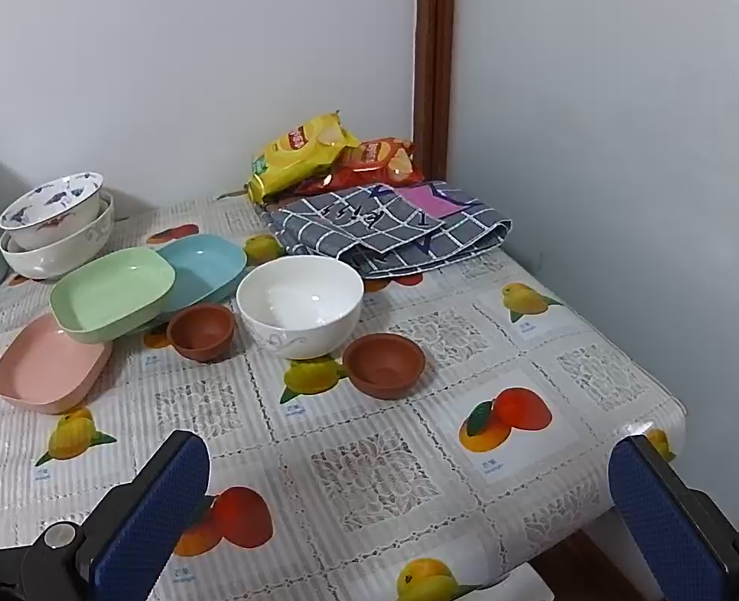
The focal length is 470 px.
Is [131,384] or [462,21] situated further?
[462,21]

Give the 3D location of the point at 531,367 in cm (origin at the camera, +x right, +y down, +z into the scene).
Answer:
(15.2, 6.3, 42.6)

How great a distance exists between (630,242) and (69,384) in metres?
0.687

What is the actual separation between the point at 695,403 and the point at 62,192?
3.246 ft

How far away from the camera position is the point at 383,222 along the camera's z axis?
0.613 m

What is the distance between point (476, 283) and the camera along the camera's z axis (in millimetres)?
543

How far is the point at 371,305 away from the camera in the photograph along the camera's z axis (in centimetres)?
52.0

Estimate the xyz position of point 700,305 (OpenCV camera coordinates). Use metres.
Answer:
(0.398, 0.005, 0.469)

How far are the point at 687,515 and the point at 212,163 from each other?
2.700 feet

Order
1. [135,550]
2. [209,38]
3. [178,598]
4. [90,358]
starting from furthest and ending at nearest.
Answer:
[209,38], [90,358], [178,598], [135,550]

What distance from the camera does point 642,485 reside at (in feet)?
0.277

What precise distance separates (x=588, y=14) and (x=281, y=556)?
0.681m

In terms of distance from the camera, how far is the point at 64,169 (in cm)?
64.7

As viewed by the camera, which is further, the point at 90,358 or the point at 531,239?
the point at 531,239

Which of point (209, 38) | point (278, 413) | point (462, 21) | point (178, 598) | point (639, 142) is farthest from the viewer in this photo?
point (462, 21)

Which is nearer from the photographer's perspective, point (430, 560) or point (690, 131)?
point (430, 560)

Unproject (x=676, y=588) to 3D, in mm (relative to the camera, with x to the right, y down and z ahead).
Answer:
(57, 56, 64)

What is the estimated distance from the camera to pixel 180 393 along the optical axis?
41.5 cm

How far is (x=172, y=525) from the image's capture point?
8.9 cm

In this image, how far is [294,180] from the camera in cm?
70.0

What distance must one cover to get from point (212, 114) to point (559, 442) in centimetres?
70.7

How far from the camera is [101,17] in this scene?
55.0 centimetres

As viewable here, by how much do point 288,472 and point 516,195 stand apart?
0.585m
